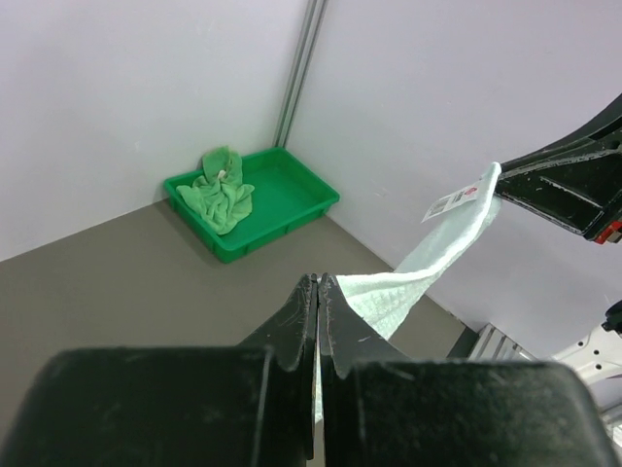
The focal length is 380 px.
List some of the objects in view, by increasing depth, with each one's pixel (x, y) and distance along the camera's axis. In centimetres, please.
- green towel: [220, 196]; 89.1 cm
- green plastic tray: [286, 197]; 103.3 cm

